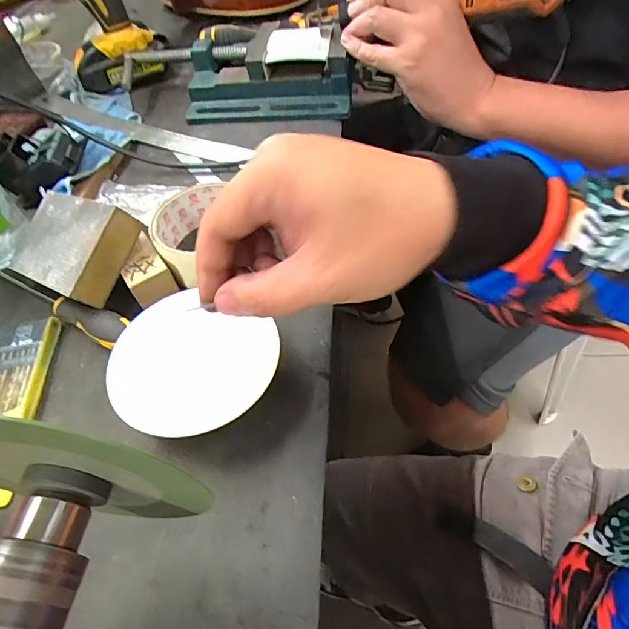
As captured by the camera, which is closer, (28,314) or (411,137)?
(28,314)

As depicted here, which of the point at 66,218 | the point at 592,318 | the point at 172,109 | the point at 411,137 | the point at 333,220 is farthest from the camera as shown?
the point at 411,137

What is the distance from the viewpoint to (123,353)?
278mm

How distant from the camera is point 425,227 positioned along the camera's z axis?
0.180 meters

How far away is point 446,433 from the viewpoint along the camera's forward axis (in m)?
0.605

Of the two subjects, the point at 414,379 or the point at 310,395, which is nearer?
the point at 310,395

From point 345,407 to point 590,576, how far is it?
0.701m

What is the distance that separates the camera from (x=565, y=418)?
99.4 cm

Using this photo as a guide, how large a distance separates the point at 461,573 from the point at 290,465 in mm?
255

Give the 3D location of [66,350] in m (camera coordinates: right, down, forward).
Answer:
(-0.180, 0.026, 0.321)

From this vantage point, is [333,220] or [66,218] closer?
[333,220]

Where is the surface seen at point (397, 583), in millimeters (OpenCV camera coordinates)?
(85, 276, 455)

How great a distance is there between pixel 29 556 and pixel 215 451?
129 millimetres

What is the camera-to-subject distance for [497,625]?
0.365 metres

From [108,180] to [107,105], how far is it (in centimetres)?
15.3

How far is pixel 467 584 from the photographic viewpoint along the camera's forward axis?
1.298 ft

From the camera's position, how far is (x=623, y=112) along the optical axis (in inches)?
15.97

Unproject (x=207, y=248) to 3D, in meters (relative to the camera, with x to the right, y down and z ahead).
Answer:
(-0.050, -0.031, 0.207)

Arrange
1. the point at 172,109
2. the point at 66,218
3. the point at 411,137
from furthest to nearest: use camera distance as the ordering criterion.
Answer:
the point at 411,137 → the point at 172,109 → the point at 66,218

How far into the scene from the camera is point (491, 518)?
40.8 centimetres

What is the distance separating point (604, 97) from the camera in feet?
1.377

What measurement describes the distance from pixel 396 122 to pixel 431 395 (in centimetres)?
47.2

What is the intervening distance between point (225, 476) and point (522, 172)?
22.0cm
